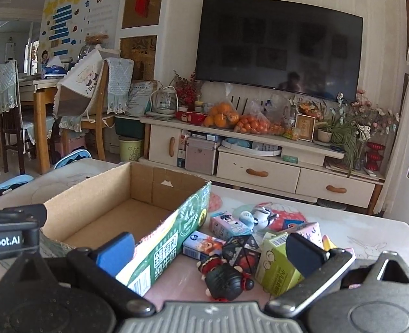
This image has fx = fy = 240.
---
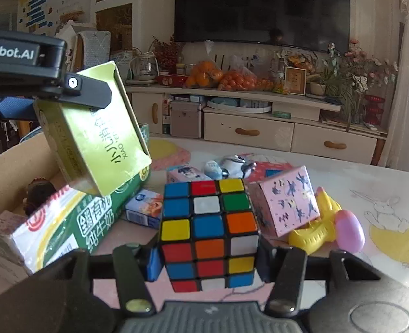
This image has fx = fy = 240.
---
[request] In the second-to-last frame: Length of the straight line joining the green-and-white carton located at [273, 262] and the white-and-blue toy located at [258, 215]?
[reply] 167 millimetres.
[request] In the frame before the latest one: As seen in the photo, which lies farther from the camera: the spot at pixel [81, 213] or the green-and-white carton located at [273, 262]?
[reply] The spot at pixel [81, 213].
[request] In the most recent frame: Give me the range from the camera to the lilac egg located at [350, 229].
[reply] 247 millimetres.
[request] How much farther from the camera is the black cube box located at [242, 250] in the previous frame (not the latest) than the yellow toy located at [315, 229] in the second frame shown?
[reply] 94 millimetres.
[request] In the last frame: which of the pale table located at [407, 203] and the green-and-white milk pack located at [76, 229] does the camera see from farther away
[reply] The pale table.
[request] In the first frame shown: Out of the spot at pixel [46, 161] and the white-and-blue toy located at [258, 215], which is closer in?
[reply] The white-and-blue toy located at [258, 215].
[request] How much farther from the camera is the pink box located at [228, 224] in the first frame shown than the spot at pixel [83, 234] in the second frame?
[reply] 217 millimetres.
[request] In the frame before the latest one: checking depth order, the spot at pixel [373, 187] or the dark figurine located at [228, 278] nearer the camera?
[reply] The dark figurine located at [228, 278].
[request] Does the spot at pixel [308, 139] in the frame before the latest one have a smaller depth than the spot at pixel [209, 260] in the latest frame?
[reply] No.
